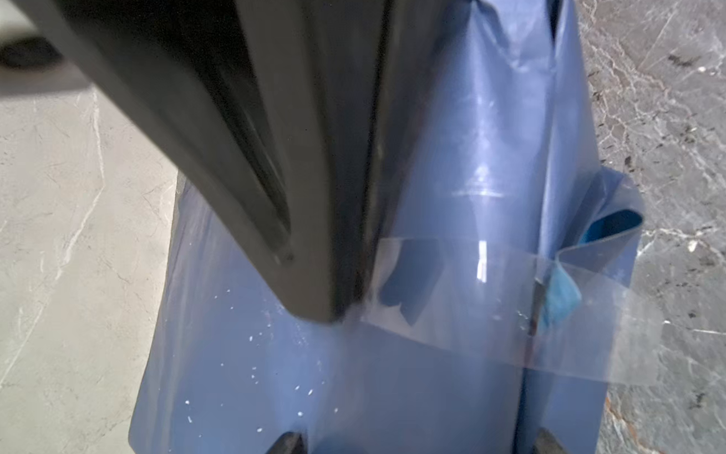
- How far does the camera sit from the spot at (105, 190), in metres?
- 0.457 metres
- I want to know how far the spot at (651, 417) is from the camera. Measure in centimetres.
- 9.7 centimetres
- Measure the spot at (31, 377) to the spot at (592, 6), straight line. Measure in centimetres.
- 49.7 centimetres
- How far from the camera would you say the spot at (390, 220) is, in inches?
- 3.0 inches
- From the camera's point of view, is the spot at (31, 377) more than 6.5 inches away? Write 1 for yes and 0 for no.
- 1
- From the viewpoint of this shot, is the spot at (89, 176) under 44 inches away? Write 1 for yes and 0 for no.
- 1
